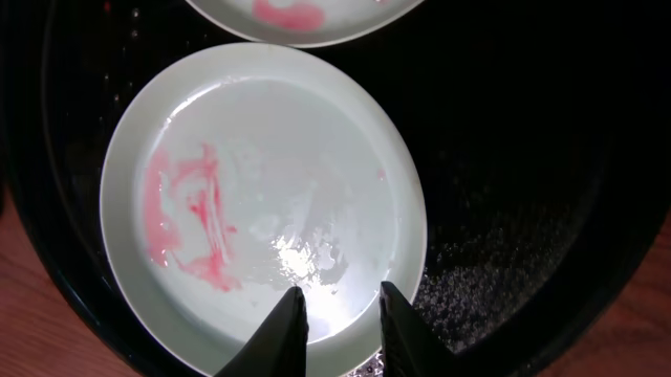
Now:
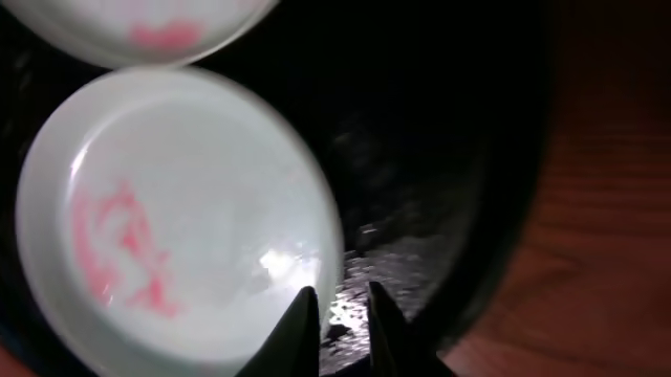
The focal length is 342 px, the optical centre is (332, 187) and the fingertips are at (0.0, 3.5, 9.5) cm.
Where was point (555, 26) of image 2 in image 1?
out of view
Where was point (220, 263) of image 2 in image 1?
[287, 249]
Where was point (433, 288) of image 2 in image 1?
[502, 321]
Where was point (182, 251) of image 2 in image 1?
[251, 230]
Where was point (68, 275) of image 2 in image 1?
[134, 229]
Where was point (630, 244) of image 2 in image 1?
out of view
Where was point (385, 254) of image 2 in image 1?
[460, 277]
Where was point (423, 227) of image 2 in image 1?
[504, 257]
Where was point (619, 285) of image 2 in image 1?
out of view
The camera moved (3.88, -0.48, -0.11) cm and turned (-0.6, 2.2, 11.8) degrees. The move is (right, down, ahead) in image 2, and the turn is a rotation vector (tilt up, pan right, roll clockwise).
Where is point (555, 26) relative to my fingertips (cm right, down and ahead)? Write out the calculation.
In image 1: out of view, so can't triangulate
Estimated depth ≈ 14.8 cm
Right of the camera ≈ 9.8 cm
Down from the camera ≈ -7.1 cm
Offset = (right, down, depth) - fingertips = (9.8, -7.1, 14.8) - (0.0, 3.5, 9.5) = (9.8, -10.6, 5.3) cm
If I closed now, would that point be between the fingertips? no
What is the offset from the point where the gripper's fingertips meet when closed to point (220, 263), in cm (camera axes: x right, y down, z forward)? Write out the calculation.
In image 1: (287, 249)
Lens distortion: small
Without the rotation = (287, 249) rotated by (0.6, -2.2, -11.8) degrees = (287, 255)
Parallax in x = 287 - 220 = 67 px
Pixels from centre = 287 - 332 = -45 px
Depth = (focal length · move right - pixels from centre · move ahead) / parallax = (342 · 3.88 - (-45) · (-0.11)) / 67 = (1326.96 - 4.95) / 67 = 1322.01 / 67 = 19.7 cm
Right of the camera = (x - centre x) · depth / focal length = (220 - 332) · 19.7 / 342 = -6.5 cm
Down from the camera = (y - centre y) · depth / focal length = (263 - 187) · 19.7 / 342 = 4.4 cm
Offset = (right, down, depth) - fingertips = (-6.5, 4.4, 19.7) - (0.0, 3.5, 9.5) = (-6.5, 0.9, 10.2) cm
If I closed now, would that point be between the fingertips? no
